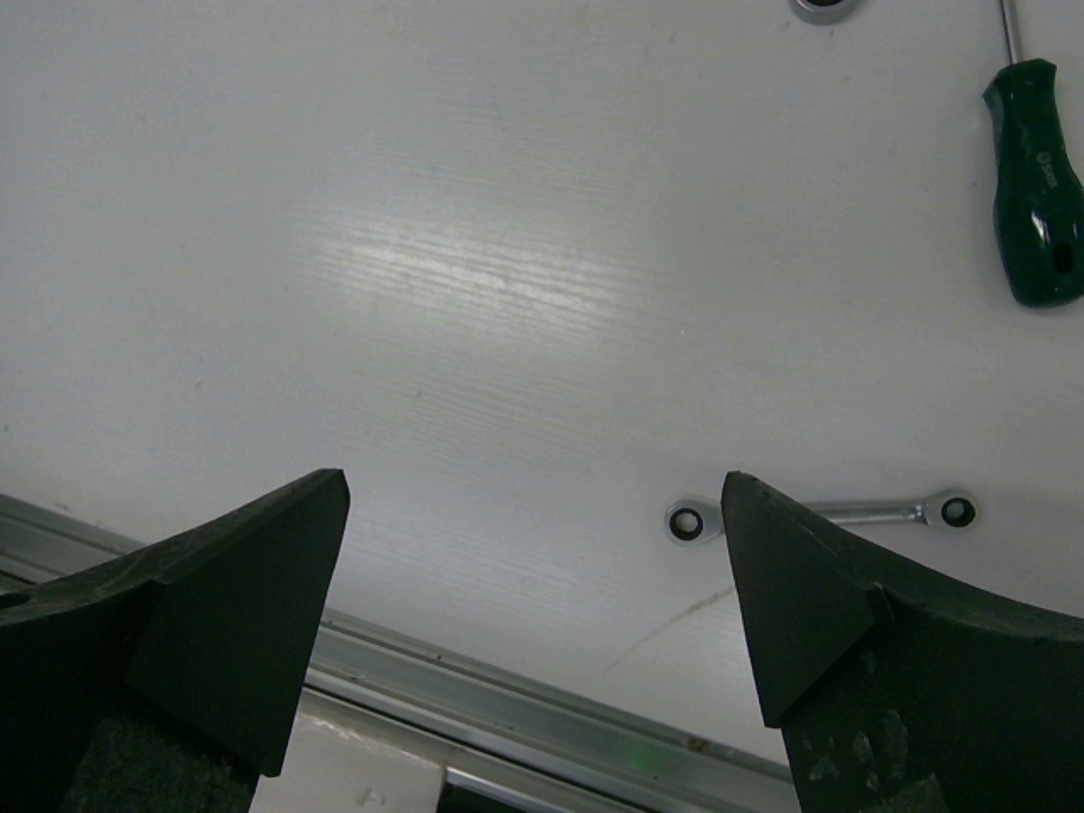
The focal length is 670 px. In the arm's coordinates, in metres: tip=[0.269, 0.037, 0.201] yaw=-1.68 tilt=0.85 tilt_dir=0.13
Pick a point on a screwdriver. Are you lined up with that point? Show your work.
Screwdriver: pixel (1040, 195)
Going straight down, the gripper lands at: (646, 420)
Offset right in the picture ≈ 0.158 m
Offset up in the picture ≈ 0.093 m
Picture right, in the arm's axes = (cos(yaw), sin(yaw)) = (cos(-1.68), sin(-1.68)) = (-0.109, -0.994)
Picture up, in the arm's axes = (-sin(yaw), cos(yaw)) = (0.994, -0.109)
Move = offset right × picture right + offset up × picture up = 0.158 × (-0.109, -0.994) + 0.093 × (0.994, -0.109) = (0.075, -0.167) m
Target = tip + move = (0.269, 0.037) + (0.075, -0.167) = (0.344, -0.130) m
Distance to move = √(0.075² + (-0.167)²) = 0.183 m
Lined up (within 0.02 m)? 0.183 ≥ 0.02, so no
